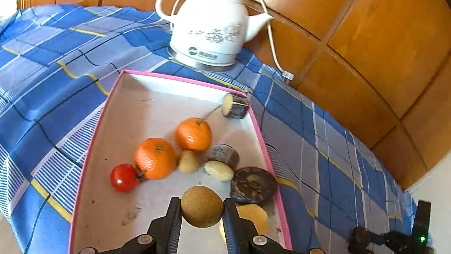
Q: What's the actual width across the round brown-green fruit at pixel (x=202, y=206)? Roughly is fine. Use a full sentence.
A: The span of the round brown-green fruit at pixel (x=202, y=206) from edge to edge is 1 in.
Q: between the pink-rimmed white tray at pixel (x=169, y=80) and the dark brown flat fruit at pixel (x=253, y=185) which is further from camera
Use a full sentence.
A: Comparing the dark brown flat fruit at pixel (x=253, y=185) and the pink-rimmed white tray at pixel (x=169, y=80), the more distant object is the pink-rimmed white tray.
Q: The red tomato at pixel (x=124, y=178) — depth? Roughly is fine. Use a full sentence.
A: The range from the camera to the red tomato at pixel (x=124, y=178) is 6 in.
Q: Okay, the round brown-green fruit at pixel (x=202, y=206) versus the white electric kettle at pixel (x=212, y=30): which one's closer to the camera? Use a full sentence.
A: In this photo, of the round brown-green fruit at pixel (x=202, y=206) and the white electric kettle at pixel (x=212, y=30), the one closer to the camera is the round brown-green fruit.
